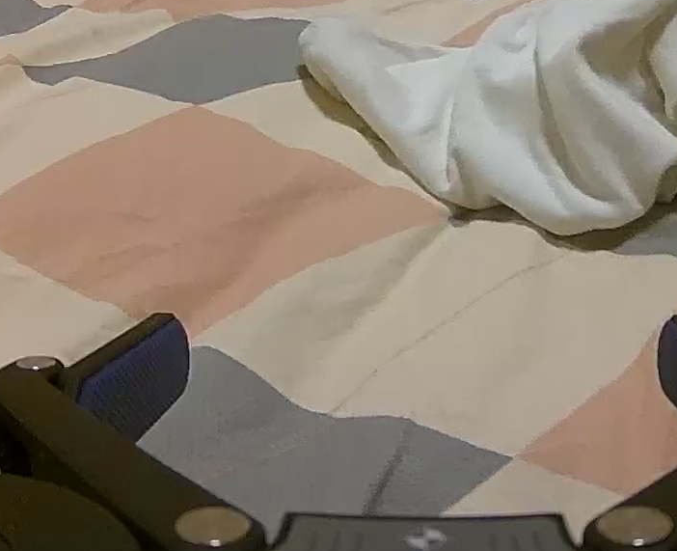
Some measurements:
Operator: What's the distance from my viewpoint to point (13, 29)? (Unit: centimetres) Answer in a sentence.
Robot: I'd say 46.9 cm.
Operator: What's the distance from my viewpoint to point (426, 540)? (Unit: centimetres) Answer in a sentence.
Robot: I'd say 6.4 cm.
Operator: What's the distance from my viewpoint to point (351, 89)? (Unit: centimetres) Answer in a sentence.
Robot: I'd say 35.5 cm.
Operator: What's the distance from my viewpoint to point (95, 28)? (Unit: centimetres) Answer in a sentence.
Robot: I'd say 44.5 cm.
